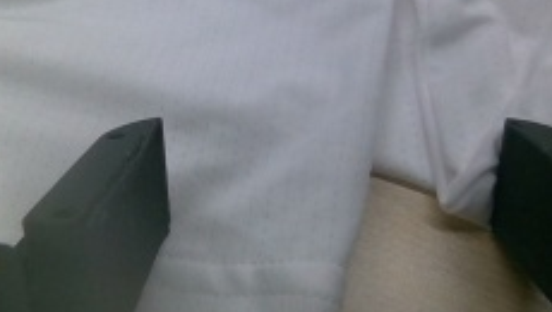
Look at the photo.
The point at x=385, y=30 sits 111 millimeters from the camera.
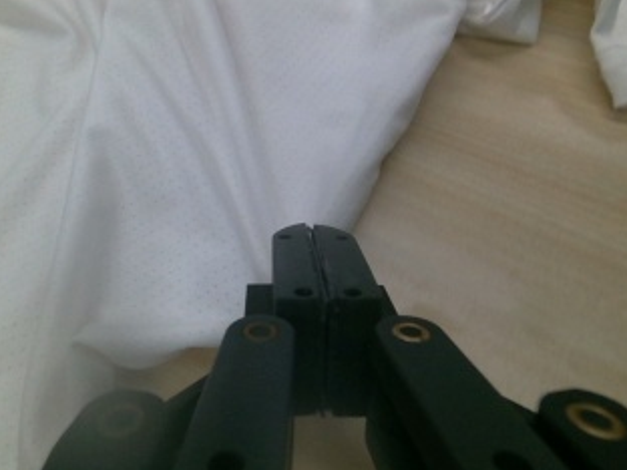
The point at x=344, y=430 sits 97 millimeters from the camera.
